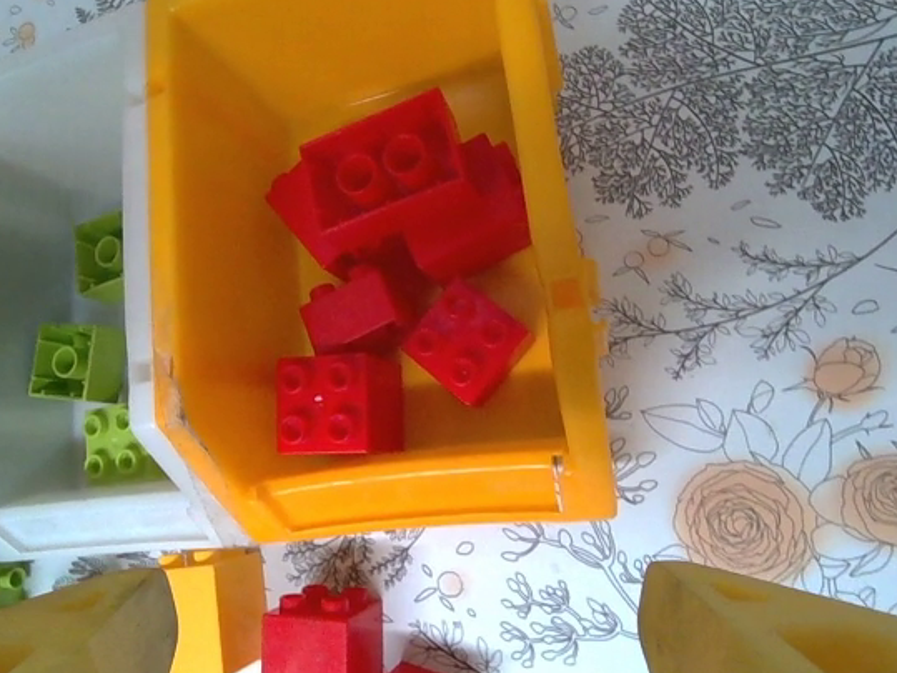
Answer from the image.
To lose sight of the orange-yellow lego at <215, 613> as quickly as possible by panning, which way should the camera go, right or left?
Answer:
right
Reading the camera's view from left to right, is the gripper reached after the orange-yellow lego at <215, 613>?
Answer:
yes
